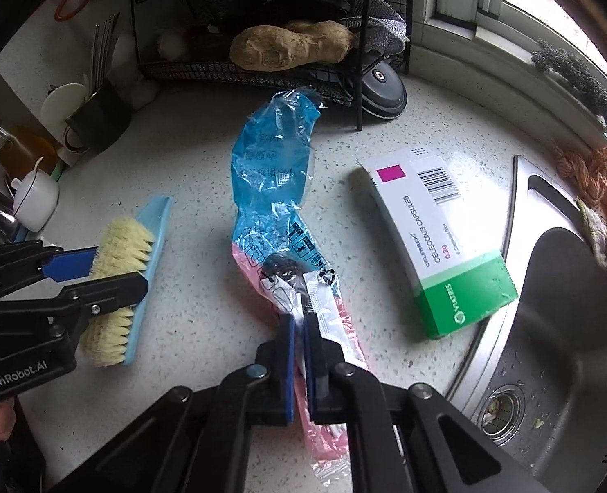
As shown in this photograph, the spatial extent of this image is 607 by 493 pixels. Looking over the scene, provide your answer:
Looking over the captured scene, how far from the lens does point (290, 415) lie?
62 millimetres

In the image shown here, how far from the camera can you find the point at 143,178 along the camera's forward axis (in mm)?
210

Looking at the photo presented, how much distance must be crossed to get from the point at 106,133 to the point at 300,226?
33.4cm

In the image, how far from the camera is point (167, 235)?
0.571 ft

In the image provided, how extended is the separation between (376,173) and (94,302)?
0.170m

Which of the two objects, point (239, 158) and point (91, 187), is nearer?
point (239, 158)

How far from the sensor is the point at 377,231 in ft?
0.501

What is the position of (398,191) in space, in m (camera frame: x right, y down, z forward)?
(0.056, -0.032, 0.136)

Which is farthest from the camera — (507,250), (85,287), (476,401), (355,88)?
(355,88)

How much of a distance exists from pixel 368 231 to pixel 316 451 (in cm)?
12.7

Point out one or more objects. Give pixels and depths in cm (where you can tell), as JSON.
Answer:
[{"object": "long crumpled plastic wrapper", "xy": [273, 157], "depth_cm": 11.6}, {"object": "utensil holder", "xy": [99, 116]}, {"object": "black wire rack", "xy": [255, 76]}, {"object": "steel sink", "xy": [562, 345]}, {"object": "speckled counter", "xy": [197, 207], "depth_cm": 18.0}, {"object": "white teapot", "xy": [35, 199]}]

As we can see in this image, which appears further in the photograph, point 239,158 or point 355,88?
point 355,88

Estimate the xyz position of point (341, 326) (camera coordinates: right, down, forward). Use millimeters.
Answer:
(19, 39, 116)

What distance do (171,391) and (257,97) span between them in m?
0.272

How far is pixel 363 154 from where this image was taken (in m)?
0.180

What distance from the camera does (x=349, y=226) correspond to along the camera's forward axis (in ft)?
0.514

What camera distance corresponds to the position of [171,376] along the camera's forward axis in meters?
0.130

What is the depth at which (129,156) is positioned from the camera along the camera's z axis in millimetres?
234
